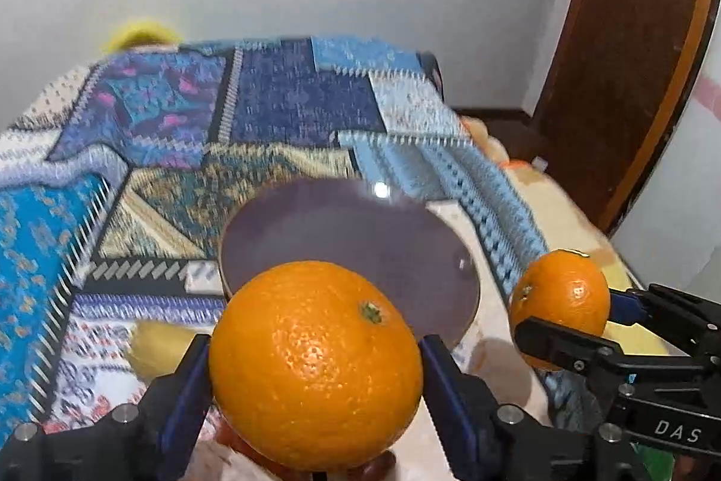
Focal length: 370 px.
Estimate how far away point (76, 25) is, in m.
0.854
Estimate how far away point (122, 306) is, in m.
0.226
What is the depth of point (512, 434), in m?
0.063
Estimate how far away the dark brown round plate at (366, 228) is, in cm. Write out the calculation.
Physical size ≈ 19.5 cm
Edge pixels: (230, 220), (478, 280)
Apparent size = √((478 - 230)² + (280 - 220)²) = 255 px
Distance from the camera = focal length · physical size / apparent size = 370 · 19.5 / 255 = 28.3 cm
